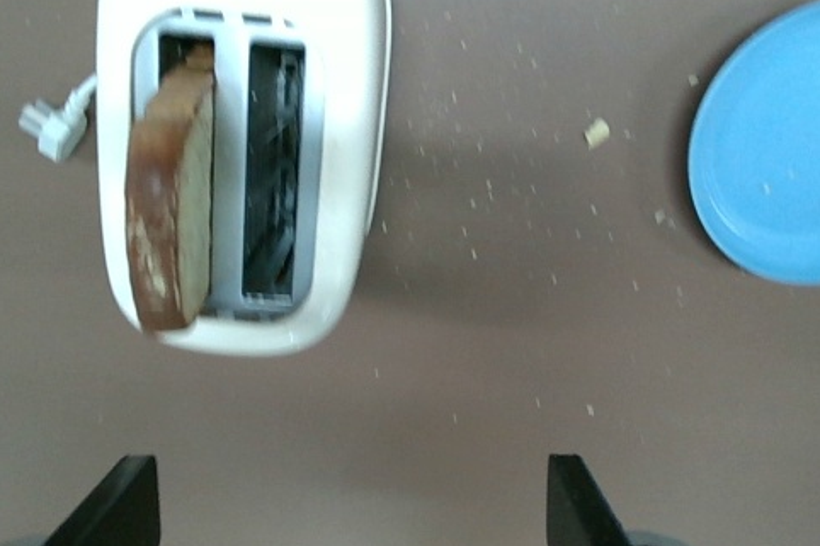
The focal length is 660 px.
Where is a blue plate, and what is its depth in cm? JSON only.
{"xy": [812, 140], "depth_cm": 46.4}
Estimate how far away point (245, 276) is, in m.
0.340
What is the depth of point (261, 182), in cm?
32.7
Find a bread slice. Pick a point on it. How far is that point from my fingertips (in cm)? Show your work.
Where the fingertips would meet: at (355, 469), depth ≈ 16.4 cm
Bread slice: at (170, 153), depth ≈ 24.6 cm
Ahead = object depth - fingertip depth = 24.6 - 16.4 = 8.2 cm
Right of the fingertips ≈ -7.4 cm
Down from the fingertips ≈ -8.7 cm
Straight-line distance = √(ahead² + right² + down²) = √(8.2² + (-7.4)² + (-8.7)²) = 14.1 cm
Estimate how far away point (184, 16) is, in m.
0.296
